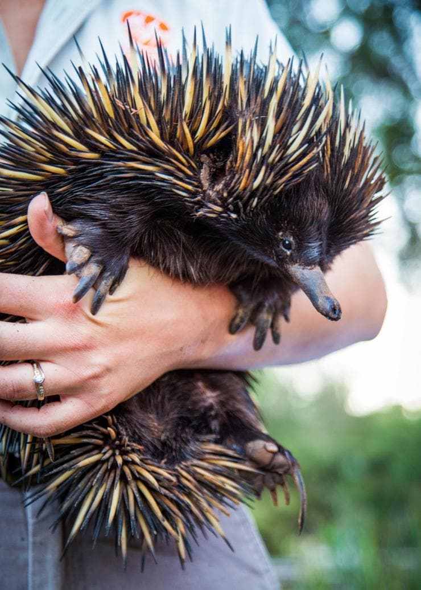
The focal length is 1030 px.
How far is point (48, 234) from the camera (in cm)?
51.0
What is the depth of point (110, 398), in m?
0.517
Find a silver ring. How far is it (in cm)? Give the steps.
Position in the image: (38, 380)
Edge pixels: (35, 360), (41, 401)
Apparent size = sqrt((41 - 35)^2 + (401 - 360)^2) = 41 px
True size: about 2.0 cm
Distance from the camera = focal length * true size / apparent size = 1030 * 2.0 / 41 = 50.2 cm
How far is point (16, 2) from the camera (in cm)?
60.1
